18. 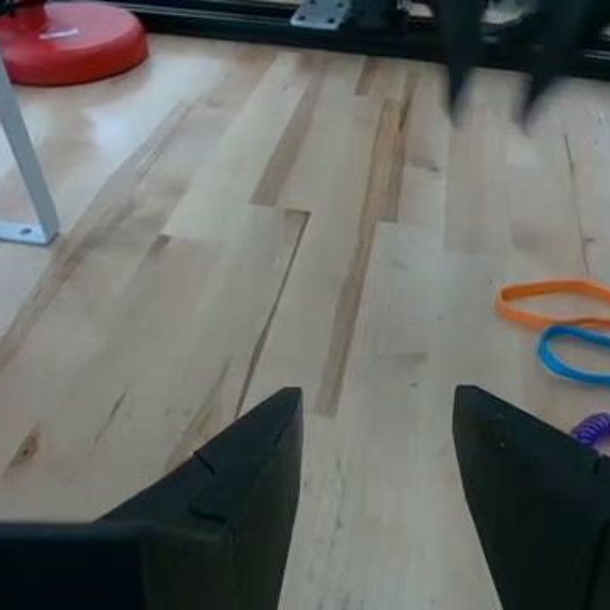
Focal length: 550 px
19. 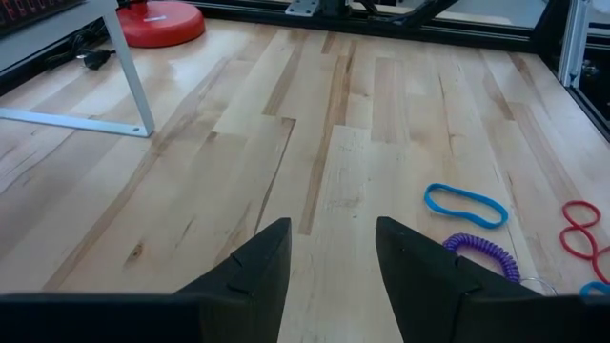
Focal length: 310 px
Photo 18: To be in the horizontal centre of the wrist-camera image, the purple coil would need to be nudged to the left.
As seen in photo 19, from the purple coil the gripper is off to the left.
